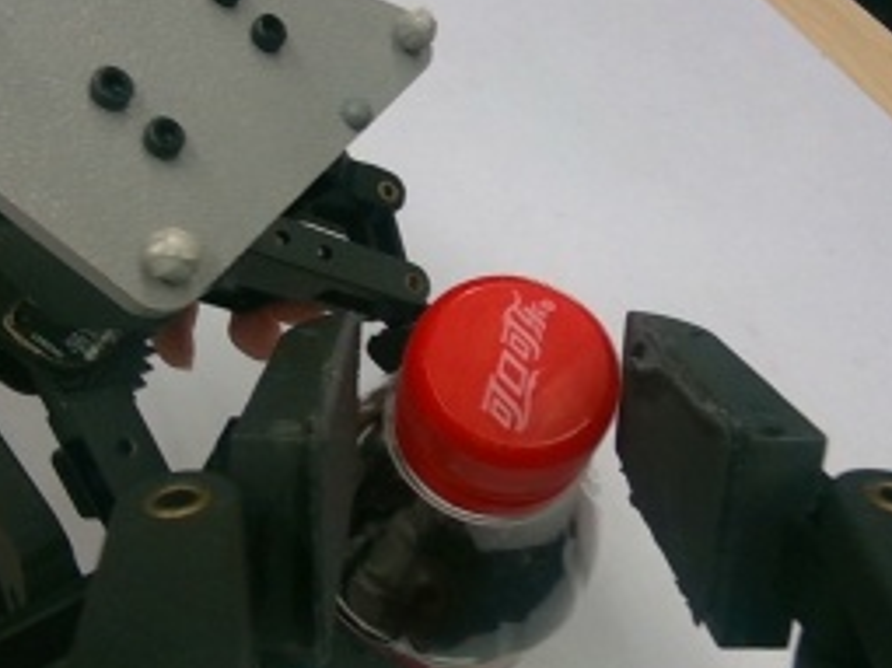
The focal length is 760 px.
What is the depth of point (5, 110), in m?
0.063
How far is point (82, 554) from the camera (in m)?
0.229
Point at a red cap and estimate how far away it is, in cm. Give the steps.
Location: (505, 386)
Opposite edges: (439, 503), (560, 290)
Size in the image = sqrt((560 - 439)**2 + (503 - 290)**2) = 245 px
True size ~ 3.8 cm
Distance = focal length * true size / size in the image = 760 * 3.8 / 245 = 11.8 cm
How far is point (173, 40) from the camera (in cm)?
7.2
